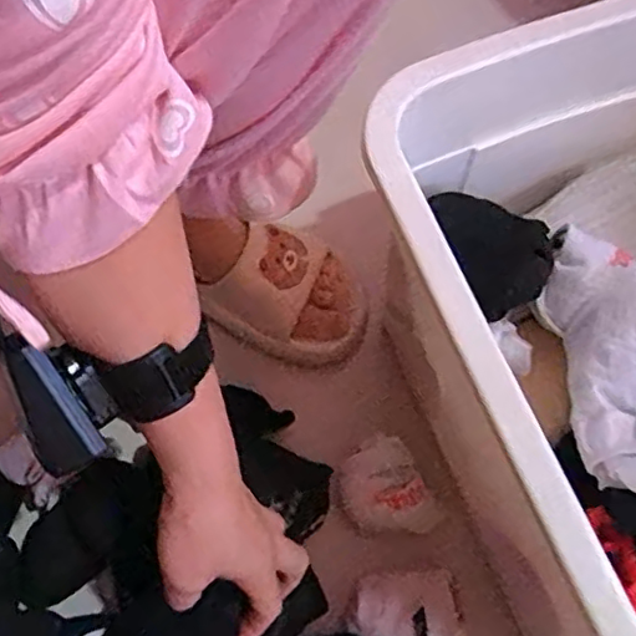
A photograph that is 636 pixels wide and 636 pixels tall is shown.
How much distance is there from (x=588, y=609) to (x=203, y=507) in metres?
0.20

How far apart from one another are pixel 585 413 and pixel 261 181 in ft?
0.81

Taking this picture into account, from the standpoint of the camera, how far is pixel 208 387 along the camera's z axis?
14.67 inches

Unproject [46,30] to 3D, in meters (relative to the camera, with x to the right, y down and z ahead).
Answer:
(-0.083, -0.088, 0.221)

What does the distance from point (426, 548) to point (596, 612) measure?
22.9cm

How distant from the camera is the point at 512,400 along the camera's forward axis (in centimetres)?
33.6

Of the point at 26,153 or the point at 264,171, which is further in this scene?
the point at 264,171

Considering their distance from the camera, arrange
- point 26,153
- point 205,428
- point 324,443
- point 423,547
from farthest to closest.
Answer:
point 324,443 → point 423,547 → point 205,428 → point 26,153

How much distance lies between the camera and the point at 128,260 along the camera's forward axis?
0.31 meters

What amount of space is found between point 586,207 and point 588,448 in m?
0.20

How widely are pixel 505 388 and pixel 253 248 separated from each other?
0.29 meters

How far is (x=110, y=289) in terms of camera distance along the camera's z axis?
315mm

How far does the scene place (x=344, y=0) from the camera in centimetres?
27.1

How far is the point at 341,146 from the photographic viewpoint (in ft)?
2.19

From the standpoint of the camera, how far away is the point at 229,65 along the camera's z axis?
27.6cm

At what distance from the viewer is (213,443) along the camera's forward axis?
386mm

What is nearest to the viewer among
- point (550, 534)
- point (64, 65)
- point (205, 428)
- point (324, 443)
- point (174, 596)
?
point (64, 65)

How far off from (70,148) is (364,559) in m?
0.38

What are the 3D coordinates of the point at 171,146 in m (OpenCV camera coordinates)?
(-0.058, -0.068, 0.283)

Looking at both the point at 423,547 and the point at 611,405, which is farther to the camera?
the point at 423,547

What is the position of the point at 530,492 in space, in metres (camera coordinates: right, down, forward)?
(0.096, 0.078, 0.321)

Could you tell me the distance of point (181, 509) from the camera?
386 mm

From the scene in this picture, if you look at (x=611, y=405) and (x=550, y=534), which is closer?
(x=550, y=534)
